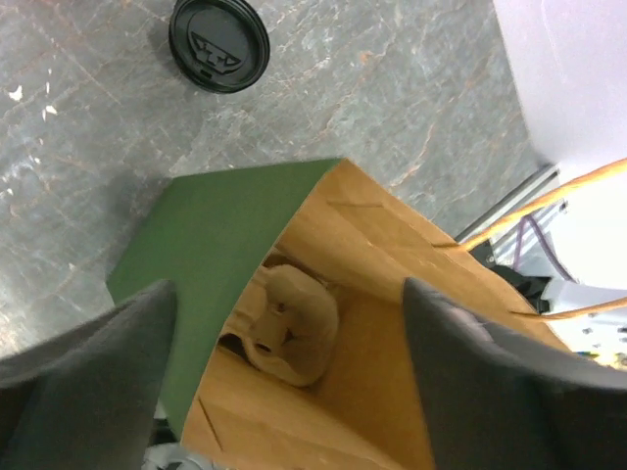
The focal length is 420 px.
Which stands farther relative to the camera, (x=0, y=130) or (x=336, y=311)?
(x=336, y=311)

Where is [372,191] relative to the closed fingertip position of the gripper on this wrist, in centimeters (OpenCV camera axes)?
(3.2, -3.6, 1.9)

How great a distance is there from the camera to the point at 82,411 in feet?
0.26

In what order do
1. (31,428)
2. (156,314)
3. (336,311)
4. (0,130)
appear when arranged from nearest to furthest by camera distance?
(31,428), (156,314), (0,130), (336,311)

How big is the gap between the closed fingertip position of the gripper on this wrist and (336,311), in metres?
0.29

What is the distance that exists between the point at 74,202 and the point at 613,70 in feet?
2.20

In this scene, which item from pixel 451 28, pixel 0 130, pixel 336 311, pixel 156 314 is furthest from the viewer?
pixel 451 28

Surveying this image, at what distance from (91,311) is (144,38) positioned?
0.24 metres

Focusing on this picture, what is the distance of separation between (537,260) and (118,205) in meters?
0.63

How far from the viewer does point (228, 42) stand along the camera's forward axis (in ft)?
1.27

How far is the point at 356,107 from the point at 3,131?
344 mm

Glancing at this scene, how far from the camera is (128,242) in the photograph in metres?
0.36

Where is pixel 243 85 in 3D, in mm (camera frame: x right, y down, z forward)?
(-65, -137, 385)

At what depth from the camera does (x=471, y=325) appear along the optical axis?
10.1 centimetres

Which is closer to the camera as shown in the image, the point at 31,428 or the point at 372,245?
the point at 31,428

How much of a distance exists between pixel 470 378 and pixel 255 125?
37.1 centimetres

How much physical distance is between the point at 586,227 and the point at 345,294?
51.7cm

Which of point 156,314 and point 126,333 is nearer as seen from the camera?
point 126,333

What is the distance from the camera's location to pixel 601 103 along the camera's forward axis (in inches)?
23.94

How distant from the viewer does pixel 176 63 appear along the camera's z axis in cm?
37.1

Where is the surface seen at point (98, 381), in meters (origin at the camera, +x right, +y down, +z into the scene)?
(-0.046, 0.031, 0.087)

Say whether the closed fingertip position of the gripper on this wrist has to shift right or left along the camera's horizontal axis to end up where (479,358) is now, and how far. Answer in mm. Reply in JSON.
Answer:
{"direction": "right", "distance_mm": 44}

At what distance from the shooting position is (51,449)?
7.0cm

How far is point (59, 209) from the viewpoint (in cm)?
33.5

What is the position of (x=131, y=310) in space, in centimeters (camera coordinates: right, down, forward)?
(-4.8, 2.0, 10.9)

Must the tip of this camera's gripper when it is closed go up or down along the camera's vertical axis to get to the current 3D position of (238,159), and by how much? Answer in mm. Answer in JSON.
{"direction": "up", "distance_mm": 94}

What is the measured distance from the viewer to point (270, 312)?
405 mm
